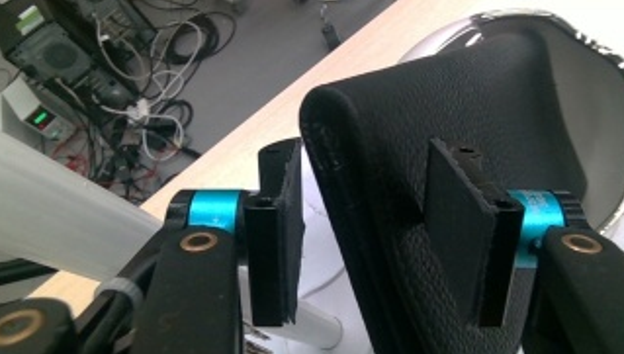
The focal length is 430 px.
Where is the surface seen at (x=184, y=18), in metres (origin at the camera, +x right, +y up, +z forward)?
(-0.457, 0.573, 1.539)

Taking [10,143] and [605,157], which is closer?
[10,143]

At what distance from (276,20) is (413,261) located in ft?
4.575

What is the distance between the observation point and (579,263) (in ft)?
0.212

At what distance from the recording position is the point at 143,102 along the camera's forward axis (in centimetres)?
138.5

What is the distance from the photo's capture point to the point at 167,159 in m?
1.271

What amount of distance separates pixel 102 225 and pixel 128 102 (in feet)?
4.753

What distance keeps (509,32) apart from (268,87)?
111.2 cm

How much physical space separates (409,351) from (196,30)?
154.7 cm

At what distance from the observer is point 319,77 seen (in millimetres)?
389

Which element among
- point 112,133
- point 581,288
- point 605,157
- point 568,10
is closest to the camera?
point 581,288

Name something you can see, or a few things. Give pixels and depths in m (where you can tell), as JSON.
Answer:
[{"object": "bowl", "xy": [611, 120], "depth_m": 0.204}, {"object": "case", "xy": [460, 102]}]

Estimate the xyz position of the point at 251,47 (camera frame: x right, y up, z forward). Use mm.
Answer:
(-194, 418, 1373)

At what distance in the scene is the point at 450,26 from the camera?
203 mm

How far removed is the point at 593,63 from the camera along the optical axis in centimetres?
20.4

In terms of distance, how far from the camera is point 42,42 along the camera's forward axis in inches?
44.83

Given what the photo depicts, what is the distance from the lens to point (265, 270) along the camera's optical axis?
82 millimetres

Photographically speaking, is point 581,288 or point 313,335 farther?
point 313,335
